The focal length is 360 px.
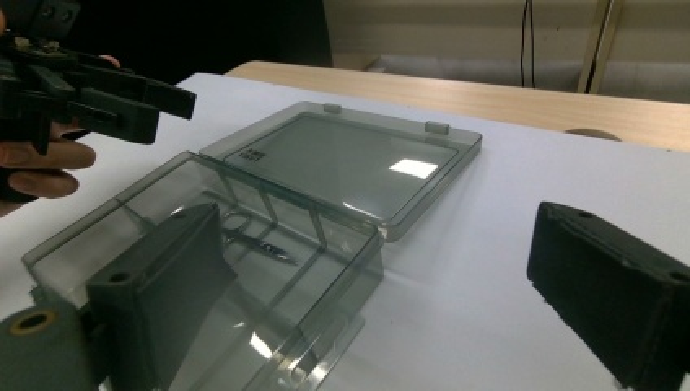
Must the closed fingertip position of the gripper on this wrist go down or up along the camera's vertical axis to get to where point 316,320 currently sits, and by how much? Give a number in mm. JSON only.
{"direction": "down", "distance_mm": 49}

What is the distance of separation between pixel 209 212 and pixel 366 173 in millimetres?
204

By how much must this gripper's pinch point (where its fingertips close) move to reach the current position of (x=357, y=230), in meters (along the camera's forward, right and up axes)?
(0.082, -0.002, -0.013)

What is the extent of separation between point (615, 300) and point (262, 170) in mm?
277

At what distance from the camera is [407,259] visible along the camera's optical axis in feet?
0.70

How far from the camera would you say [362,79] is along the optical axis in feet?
1.56

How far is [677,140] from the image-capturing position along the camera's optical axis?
27.2cm

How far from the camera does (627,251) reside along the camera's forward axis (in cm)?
6.8

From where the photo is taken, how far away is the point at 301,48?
124.7cm

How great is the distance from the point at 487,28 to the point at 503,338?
1.40m

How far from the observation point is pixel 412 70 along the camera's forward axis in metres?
1.57

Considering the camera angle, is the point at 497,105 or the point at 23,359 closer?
the point at 23,359

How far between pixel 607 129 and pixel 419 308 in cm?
24.5

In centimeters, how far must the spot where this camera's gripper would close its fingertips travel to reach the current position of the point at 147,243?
6.4

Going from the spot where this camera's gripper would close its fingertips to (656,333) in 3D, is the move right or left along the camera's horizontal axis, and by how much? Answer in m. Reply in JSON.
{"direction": "right", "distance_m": 0.045}

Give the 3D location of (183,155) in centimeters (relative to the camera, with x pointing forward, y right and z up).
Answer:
(28.9, -13.2, 3.2)

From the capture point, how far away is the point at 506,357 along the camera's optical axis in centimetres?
16.2

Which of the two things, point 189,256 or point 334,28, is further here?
point 334,28

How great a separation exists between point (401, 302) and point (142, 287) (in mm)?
158

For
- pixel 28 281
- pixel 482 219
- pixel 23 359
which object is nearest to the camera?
pixel 23 359

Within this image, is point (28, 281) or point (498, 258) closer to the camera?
point (498, 258)

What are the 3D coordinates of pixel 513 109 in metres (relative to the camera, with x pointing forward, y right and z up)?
(0.350, 0.168, 0.084)

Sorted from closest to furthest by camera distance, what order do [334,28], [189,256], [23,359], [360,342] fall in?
[23,359] < [189,256] < [360,342] < [334,28]

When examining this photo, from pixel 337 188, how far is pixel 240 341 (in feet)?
0.43

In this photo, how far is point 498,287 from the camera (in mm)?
189

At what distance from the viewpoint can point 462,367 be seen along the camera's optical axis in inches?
6.43

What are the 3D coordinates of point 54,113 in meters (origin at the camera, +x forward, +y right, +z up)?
(0.185, -0.153, 0.043)
